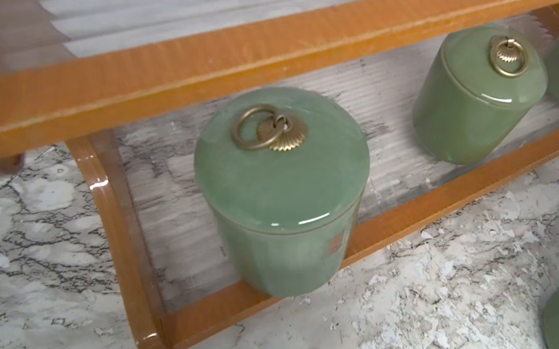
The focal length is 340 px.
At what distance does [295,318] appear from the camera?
0.228 metres

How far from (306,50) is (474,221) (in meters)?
0.221

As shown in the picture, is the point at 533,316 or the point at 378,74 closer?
the point at 533,316

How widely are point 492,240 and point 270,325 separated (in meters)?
0.184

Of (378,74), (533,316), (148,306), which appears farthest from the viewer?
(378,74)

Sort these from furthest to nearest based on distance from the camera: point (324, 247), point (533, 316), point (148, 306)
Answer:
point (533, 316) → point (148, 306) → point (324, 247)

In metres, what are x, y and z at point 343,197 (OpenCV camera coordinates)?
(0.028, 0.009, 0.144)

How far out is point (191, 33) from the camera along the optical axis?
120 millimetres

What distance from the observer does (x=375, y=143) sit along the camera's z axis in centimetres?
28.8

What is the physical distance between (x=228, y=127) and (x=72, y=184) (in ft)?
0.540

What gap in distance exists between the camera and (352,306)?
9.11 inches

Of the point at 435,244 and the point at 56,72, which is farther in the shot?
the point at 435,244

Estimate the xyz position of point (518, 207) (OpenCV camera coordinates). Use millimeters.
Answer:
(206, 27, 266)

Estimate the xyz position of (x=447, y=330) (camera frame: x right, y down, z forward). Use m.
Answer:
(0.118, 0.103, 0.223)

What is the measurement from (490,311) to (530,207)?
3.94 inches

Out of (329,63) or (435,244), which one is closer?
(329,63)

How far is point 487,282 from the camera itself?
238 millimetres

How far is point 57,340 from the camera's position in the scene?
22.5 centimetres

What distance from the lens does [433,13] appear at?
12.9 cm

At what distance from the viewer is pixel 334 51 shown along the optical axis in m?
0.121

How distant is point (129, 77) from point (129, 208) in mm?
147

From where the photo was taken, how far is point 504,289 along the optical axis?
235mm

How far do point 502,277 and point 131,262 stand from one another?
10.01 inches
